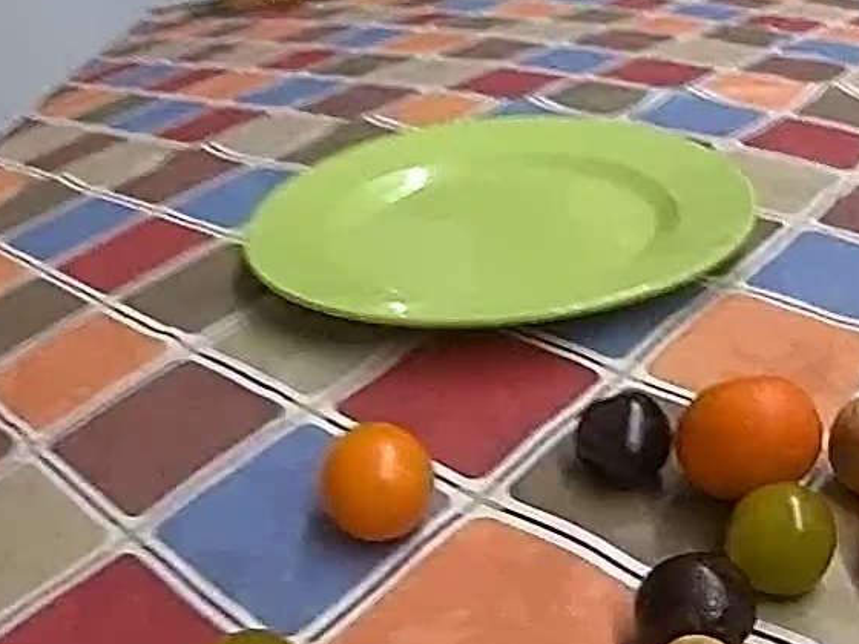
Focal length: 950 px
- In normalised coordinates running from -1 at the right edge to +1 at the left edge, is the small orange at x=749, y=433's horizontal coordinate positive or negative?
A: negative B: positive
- A
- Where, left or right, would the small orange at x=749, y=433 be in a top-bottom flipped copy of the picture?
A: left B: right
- B
